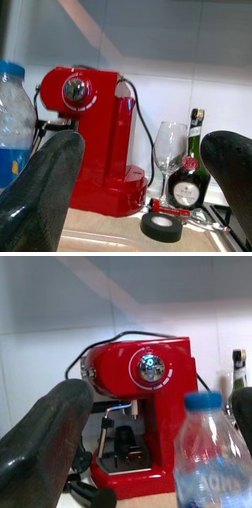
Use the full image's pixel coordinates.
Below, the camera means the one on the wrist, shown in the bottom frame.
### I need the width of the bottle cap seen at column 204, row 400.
1.5 cm.

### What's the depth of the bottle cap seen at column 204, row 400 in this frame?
17.7 cm.

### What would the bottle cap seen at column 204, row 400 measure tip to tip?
2.9 cm.

